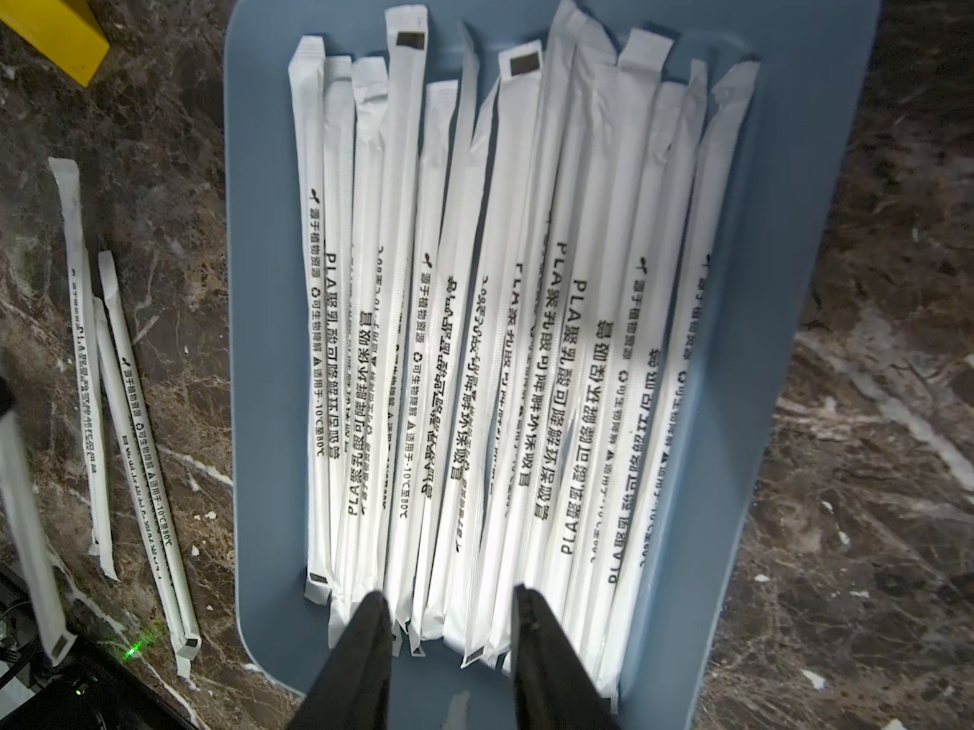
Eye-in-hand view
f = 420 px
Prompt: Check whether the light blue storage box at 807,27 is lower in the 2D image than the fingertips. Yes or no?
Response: No.

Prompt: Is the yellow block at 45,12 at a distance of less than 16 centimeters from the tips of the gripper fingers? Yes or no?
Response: No

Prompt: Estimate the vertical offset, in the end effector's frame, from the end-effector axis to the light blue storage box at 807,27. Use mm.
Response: Shift 113 millimeters up.

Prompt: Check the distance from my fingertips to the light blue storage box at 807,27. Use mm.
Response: 162 millimeters from the fingertips.

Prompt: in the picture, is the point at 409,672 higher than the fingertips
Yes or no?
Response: No.

